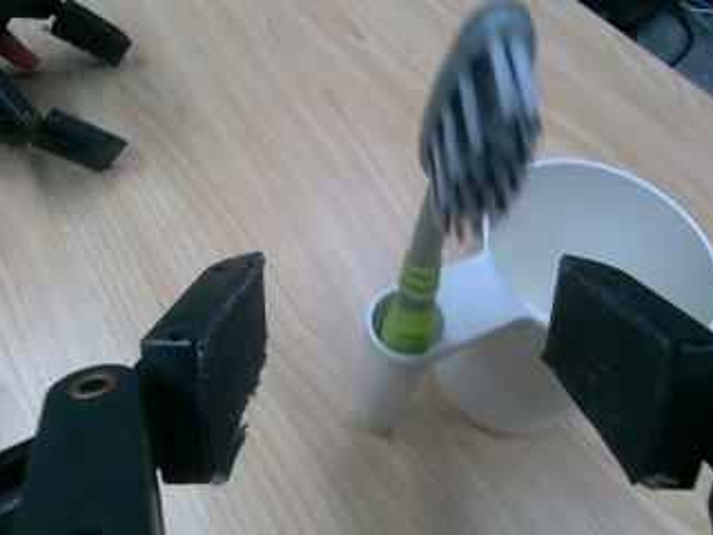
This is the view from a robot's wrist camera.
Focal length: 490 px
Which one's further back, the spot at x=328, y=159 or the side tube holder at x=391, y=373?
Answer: the spot at x=328, y=159
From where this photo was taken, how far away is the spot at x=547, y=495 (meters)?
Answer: 0.200 metres
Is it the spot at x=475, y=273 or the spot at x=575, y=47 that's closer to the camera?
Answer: the spot at x=475, y=273
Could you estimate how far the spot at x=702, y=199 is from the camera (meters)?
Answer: 0.298 metres
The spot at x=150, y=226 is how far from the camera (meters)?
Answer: 0.258 metres
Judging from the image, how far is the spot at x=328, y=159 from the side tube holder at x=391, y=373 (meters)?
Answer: 0.184 metres
